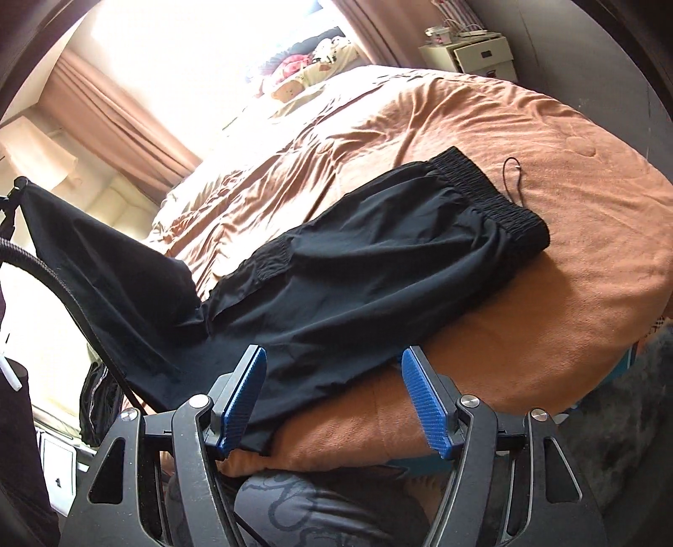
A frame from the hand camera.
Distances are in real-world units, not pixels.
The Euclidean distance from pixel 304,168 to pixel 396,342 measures 0.493 m.
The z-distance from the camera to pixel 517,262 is 0.212 m.
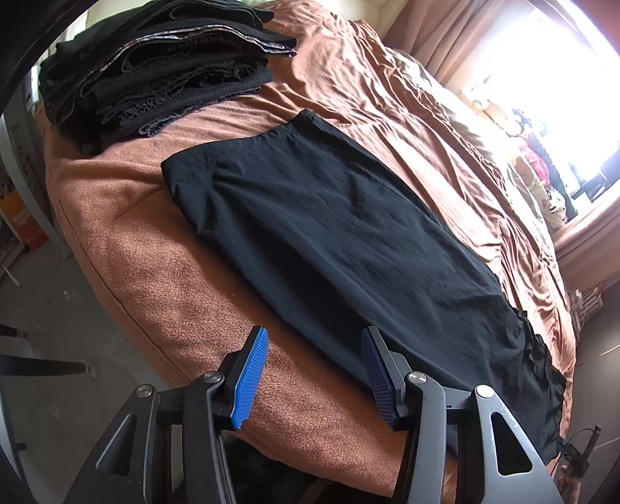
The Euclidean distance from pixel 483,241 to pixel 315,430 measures 0.451 m.
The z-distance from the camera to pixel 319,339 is 0.152 m.
